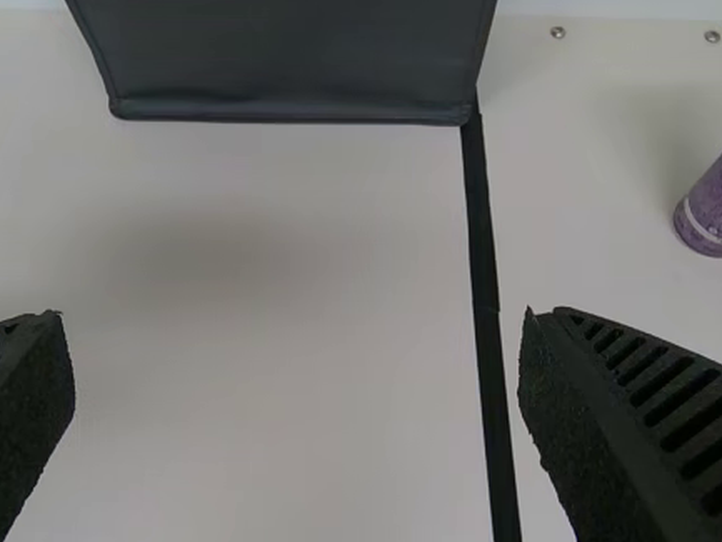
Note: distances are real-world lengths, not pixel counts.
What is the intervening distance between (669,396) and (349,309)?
387 mm

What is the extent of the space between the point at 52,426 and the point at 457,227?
422mm

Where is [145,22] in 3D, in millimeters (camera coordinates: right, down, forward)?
(-151, -174, 457)

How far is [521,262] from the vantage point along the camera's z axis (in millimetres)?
492

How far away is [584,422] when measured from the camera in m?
0.09

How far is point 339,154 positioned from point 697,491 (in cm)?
47.5

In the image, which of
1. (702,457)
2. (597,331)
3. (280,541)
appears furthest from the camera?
(280,541)

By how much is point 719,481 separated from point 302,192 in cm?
45.5

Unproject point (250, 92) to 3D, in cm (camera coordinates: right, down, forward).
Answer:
(-8.7, -14.1, 52.0)

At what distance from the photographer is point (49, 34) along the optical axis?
57.5 centimetres

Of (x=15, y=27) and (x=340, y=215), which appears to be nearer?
(x=340, y=215)

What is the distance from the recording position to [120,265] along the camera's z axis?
0.48m

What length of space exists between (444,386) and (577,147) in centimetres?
23.5

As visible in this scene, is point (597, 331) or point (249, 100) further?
point (249, 100)

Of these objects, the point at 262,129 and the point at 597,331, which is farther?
the point at 262,129

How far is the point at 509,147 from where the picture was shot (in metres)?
0.54

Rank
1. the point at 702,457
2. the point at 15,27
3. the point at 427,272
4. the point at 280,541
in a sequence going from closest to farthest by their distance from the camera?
the point at 702,457, the point at 280,541, the point at 427,272, the point at 15,27

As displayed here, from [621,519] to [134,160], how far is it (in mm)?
503

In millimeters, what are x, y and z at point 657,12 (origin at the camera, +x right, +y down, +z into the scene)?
(270, -235, 604)

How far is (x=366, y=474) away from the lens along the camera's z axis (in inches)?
16.50

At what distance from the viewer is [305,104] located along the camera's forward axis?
531 millimetres

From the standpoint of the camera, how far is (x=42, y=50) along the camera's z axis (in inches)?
22.30

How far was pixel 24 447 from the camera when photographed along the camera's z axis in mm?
94
